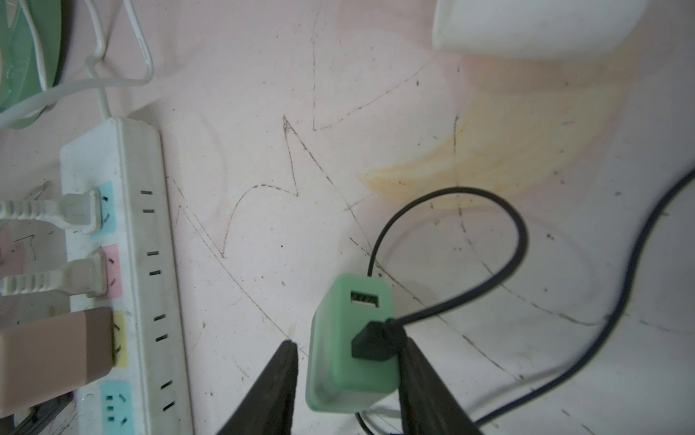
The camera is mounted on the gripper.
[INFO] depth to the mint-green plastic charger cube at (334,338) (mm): 82
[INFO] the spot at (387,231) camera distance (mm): 131
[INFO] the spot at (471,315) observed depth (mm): 116
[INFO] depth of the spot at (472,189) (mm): 117
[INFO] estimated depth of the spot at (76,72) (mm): 236
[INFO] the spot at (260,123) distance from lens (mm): 161
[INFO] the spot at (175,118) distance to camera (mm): 188
